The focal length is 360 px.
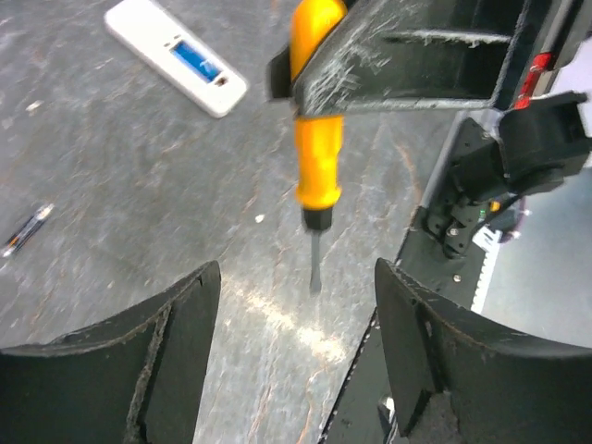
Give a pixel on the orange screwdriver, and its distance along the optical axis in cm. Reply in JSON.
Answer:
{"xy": [316, 166], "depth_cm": 13.6}

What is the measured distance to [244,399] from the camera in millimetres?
297

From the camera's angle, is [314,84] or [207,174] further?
[207,174]

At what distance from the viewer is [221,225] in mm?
325

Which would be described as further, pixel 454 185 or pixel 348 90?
pixel 454 185

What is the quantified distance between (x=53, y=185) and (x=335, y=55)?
0.865 feet

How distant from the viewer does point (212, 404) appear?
28.5 centimetres

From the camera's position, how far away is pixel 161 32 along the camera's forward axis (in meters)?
0.326

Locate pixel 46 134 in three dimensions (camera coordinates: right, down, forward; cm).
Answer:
(-20.1, -7.0, 28.3)

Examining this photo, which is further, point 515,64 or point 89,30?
point 89,30

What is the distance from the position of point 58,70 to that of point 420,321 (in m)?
0.347

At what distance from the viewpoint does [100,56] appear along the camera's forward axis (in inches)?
12.46

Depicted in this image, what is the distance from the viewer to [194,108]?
13.48 inches

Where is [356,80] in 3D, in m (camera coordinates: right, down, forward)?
(0.018, -0.046, 0.116)

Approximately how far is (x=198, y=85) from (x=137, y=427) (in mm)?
311

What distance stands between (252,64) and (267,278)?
8.90 inches

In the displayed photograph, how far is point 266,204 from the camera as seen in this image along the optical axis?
0.349 meters

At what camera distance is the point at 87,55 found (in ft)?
1.024
